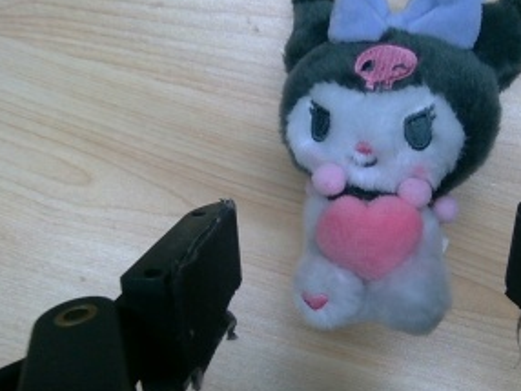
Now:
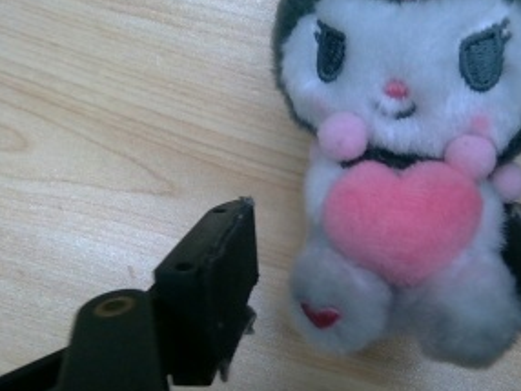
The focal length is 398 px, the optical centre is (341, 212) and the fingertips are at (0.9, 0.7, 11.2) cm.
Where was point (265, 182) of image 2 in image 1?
[271, 208]
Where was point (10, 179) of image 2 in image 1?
[77, 206]
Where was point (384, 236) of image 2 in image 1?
[356, 246]
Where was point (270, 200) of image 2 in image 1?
[275, 222]
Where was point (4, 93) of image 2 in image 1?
[75, 141]
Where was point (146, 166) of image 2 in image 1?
[181, 196]
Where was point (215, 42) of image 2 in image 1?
[234, 103]
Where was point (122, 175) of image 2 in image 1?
[162, 203]
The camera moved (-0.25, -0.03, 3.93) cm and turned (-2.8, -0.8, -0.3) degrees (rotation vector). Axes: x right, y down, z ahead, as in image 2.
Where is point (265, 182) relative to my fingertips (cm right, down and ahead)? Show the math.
In image 1: (271, 208)
Lens distortion: small
With the camera's turn undone = (271, 208) rotated by (2.8, 0.8, 0.3) degrees = (277, 188)
Parallax in x = 277 - 265 = 12 px
Pixels from centre = 277 - 341 = -64 px
Depth = (focal length * move right - pixels from centre * move ahead) / parallax = (398 * (-0.25) - (-64) * 3.93) / 12 = (-99.5 - (-251.52)) / 12 = 152.02 / 12 = 12.7 cm
Right of the camera = (x - centre x) * depth / focal length = (265 - 341) * 12.7 / 398 = -2.4 cm
Down from the camera = (y - centre y) * depth / focal length = (182 - 212) * 12.7 / 398 = -1.0 cm
Offset = (right, down, depth) - fingertips = (-2.4, -1.0, 12.7) - (0.9, 0.7, 11.2) = (-3.3, -1.7, 1.5) cm
Would the fingertips close on that exact spot? no
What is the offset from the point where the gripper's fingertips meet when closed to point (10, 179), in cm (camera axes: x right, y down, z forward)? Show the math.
In image 1: (77, 206)
Lens distortion: small
With the camera's turn undone = (77, 206) rotated by (2.8, 0.8, 0.3) degrees = (84, 185)
Parallax in x = 84 - 10 = 74 px
Pixels from centre = 84 - 341 = -257 px
Depth = (focal length * move right - pixels from centre * move ahead) / parallax = (398 * (-0.25) - (-257) * 3.93) / 74 = (-99.5 - (-1010.01)) / 74 = 910.51 / 74 = 12.3 cm
Right of the camera ≈ -10.4 cm
Down from the camera ≈ -1.0 cm
Offset = (right, down, depth) - fingertips = (-10.4, -1.0, 12.3) - (0.9, 0.7, 11.2) = (-11.3, -1.7, 1.1) cm
Would the fingertips close on that exact spot? no
